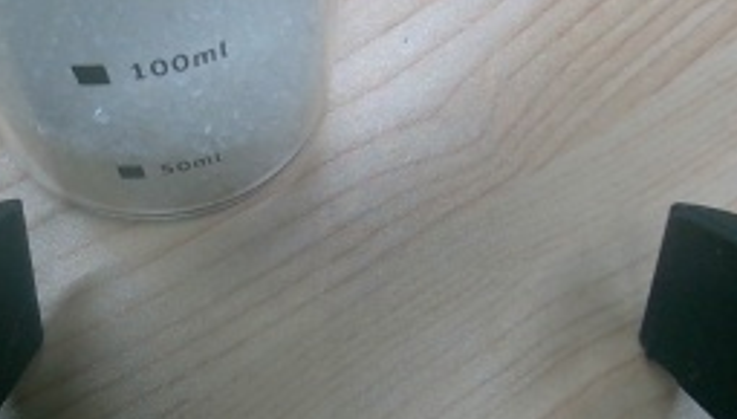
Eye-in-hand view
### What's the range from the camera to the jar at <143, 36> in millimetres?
around 82 millimetres

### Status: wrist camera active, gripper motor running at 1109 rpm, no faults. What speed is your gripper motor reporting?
1109 rpm

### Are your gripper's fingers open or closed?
They are open, with a wide gap between them.

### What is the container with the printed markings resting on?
A light wood-grain surface

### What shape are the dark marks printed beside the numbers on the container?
They are small, slightly slanted rectangles.

